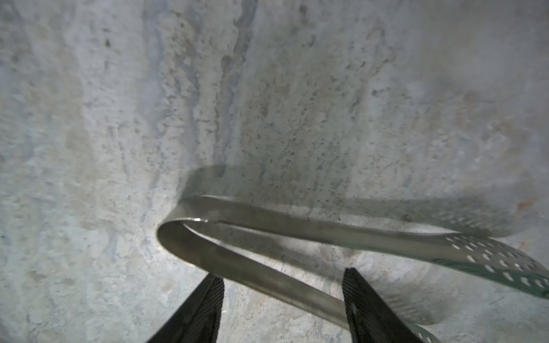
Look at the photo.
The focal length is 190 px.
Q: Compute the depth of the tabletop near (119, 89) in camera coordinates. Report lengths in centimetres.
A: 7.2 cm.
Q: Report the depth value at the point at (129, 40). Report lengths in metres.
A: 0.067 m.
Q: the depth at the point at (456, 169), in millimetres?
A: 97 mm.
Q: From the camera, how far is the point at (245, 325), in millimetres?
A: 122 mm.
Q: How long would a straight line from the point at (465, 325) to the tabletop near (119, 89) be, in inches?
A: 10.0 in.
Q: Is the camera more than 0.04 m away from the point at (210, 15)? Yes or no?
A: Yes.
